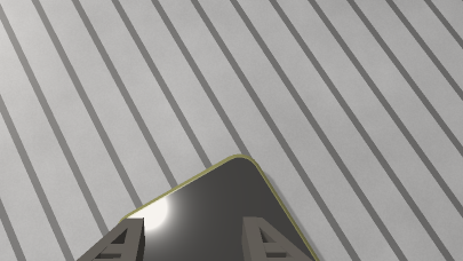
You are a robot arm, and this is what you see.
how much the gripper must go left-right, up-down and front-back for touching the phone? Report lengths in centimetres.
0.6 cm right; 5.6 cm down; 6.0 cm forward.
